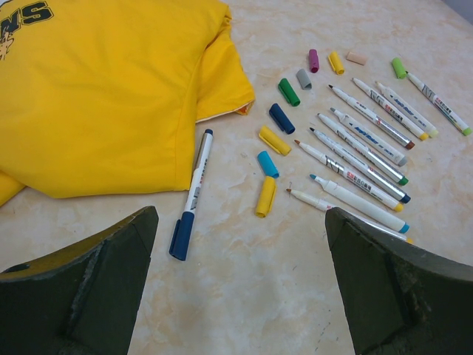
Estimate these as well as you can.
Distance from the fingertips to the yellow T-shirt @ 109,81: twenty centimetres.
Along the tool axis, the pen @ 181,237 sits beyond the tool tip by four centimetres.
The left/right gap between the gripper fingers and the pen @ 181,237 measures five centimetres to the left.
